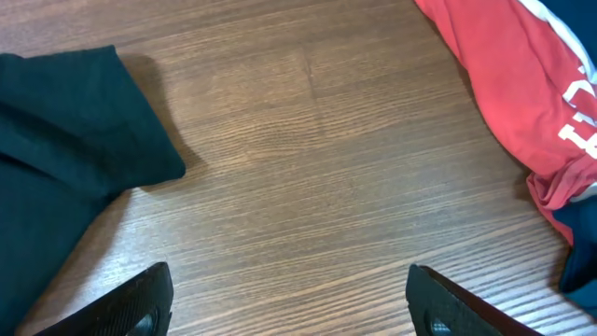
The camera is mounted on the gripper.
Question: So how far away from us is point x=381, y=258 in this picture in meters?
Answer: 0.267

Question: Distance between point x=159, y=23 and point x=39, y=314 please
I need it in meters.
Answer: 0.285

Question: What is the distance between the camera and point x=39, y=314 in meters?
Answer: 0.255

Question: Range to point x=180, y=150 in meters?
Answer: 0.281

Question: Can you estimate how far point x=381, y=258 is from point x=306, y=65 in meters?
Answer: 0.193

